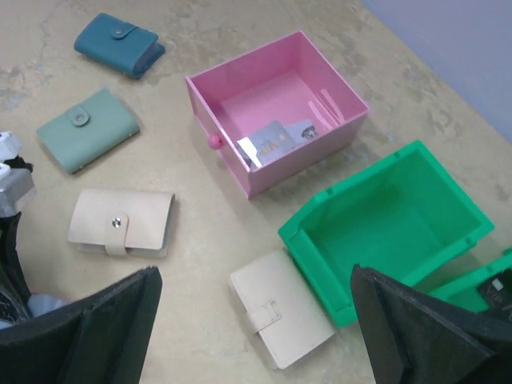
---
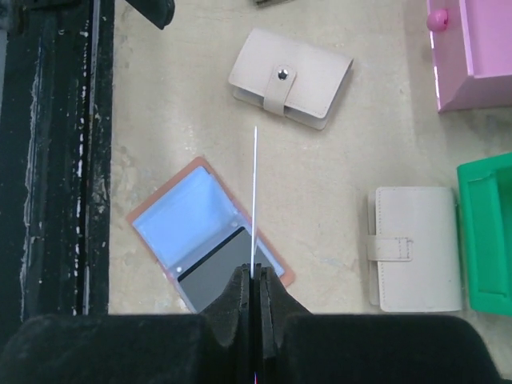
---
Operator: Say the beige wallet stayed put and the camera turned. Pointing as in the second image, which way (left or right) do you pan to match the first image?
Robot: right
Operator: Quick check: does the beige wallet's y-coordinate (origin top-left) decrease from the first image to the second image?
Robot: yes
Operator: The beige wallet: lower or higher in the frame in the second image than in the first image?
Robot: higher
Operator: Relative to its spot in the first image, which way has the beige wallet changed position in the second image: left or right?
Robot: right
